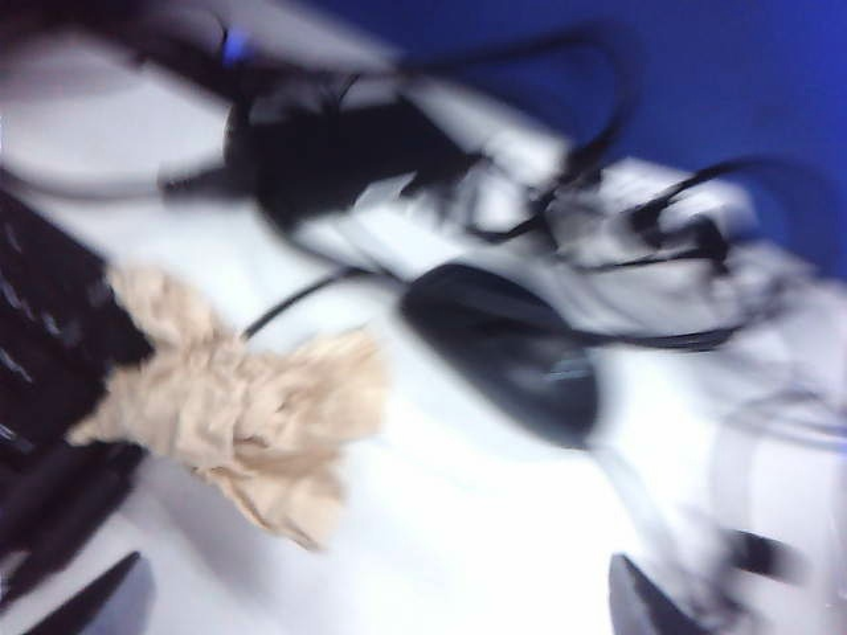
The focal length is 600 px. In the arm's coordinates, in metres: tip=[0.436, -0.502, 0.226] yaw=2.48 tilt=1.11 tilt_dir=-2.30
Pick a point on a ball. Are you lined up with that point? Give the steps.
Ball: pixel (245, 412)
Where the gripper would land if it went straight down: below the picture
Error right in the picture ~ -0.044 m
Error up in the picture ~ 0.067 m
Picture right, in the arm's axes = (cos(yaw), sin(yaw)) = (cos(2.48), sin(2.48)) = (-0.789, 0.614)
Picture up, in the arm's axes = (-sin(yaw), cos(yaw)) = (-0.614, -0.789)
Move = error right * picture right + error up * picture up = -0.044 * (-0.789, 0.614) + 0.067 * (-0.614, -0.789) = (-0.006, -0.080) m
Goal = tip + move = (0.436, -0.502) + (-0.006, -0.080) = (0.430, -0.582) m
Length of the move = sqrt((-0.006)**2 + (-0.080)**2) = 0.080 m
Lined up (within 0.02 m)? 0.080 >= 0.02, so no
